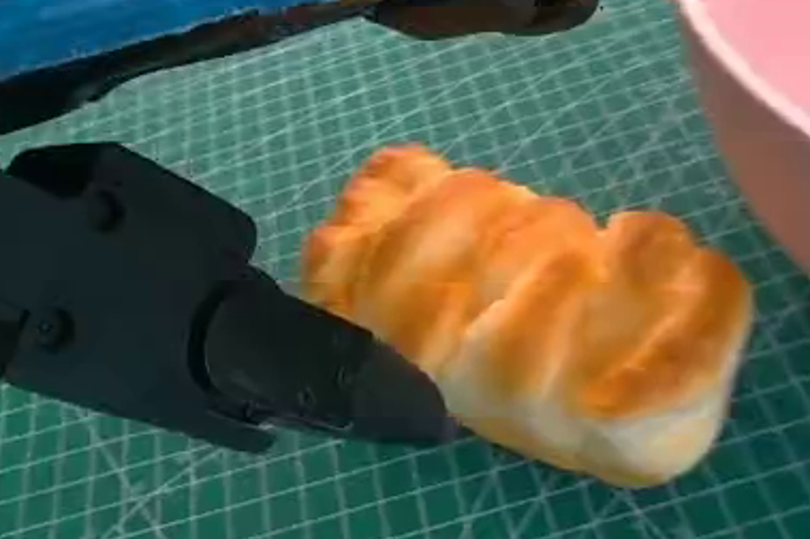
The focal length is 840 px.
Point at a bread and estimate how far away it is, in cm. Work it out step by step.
Location: (580, 341)
Opposite edges: (304, 249), (732, 376)
Span in pixels = √((732 − 304)² + (376 − 249)²) = 446 px
Actual span ≈ 10.3 cm
Distance = focal length × actual span / span in pixels = 840 × 10.3 / 446 = 19.4 cm
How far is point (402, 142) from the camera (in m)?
0.29
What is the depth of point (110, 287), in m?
0.09
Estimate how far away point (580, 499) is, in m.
0.20
